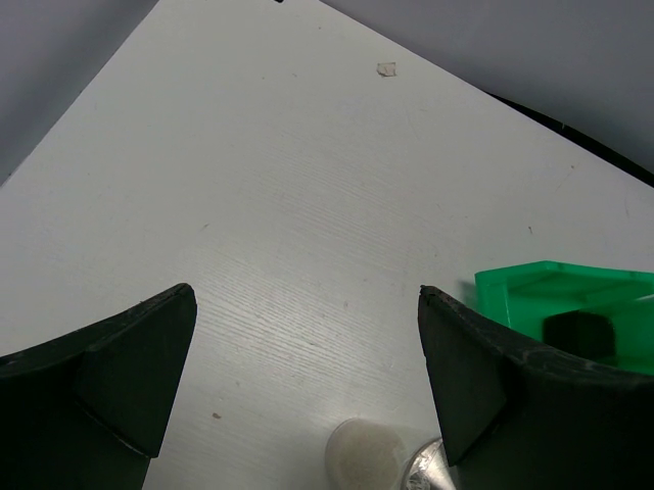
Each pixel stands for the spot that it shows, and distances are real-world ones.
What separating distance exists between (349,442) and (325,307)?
0.120 meters

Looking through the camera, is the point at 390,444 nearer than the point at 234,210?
Yes

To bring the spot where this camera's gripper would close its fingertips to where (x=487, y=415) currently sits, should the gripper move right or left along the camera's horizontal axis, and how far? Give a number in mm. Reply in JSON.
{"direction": "right", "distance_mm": 42}

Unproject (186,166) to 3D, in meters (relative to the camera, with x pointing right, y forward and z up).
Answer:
(-0.131, 0.394, 0.081)

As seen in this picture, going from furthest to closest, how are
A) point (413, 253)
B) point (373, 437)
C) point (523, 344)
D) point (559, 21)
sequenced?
point (559, 21) → point (413, 253) → point (373, 437) → point (523, 344)

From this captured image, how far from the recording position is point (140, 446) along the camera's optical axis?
0.105 metres

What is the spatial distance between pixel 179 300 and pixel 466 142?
462 millimetres

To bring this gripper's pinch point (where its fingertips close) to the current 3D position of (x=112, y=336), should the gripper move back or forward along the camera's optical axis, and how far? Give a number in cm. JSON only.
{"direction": "back", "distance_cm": 5.7}

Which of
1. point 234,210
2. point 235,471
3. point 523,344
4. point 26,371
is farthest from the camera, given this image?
point 234,210

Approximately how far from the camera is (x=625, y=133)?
57.2cm

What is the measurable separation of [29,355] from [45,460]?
2.2 centimetres

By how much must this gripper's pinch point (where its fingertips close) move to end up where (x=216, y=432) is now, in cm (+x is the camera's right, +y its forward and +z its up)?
(-7.9, 17.8, -13.4)

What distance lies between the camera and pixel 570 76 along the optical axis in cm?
52.4

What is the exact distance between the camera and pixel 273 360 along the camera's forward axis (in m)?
0.358

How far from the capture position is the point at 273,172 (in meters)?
0.418

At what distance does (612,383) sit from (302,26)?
0.531 metres

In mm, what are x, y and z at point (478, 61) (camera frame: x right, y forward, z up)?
(216, 538, 253)

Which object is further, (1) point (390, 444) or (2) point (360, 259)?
(2) point (360, 259)

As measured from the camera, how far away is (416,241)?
1.435 ft

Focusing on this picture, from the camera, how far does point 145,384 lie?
0.108 metres

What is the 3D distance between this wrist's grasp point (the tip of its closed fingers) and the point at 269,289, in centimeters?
23.3

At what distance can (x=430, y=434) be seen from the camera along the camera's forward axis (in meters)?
0.374

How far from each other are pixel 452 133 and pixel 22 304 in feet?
1.586

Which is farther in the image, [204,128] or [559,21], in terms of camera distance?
[559,21]

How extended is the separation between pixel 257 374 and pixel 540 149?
18.31 inches

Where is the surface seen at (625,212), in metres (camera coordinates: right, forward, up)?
(0.419, 0.541, 0.049)

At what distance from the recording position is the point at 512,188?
0.499 m
